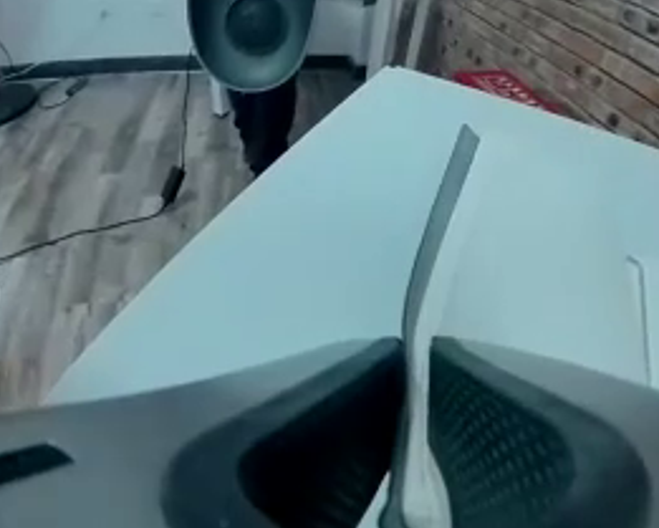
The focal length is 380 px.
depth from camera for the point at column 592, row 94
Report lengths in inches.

It's about 28.8 in away.

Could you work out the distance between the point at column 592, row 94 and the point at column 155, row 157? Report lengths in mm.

Close to 1552 mm.

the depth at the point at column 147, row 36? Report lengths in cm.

Looks like 176.8 cm.

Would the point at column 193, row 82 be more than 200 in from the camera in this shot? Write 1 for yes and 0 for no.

0

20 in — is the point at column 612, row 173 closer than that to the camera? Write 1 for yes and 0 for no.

1

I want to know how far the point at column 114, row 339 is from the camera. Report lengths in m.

Roughly 0.199 m from the viewpoint.

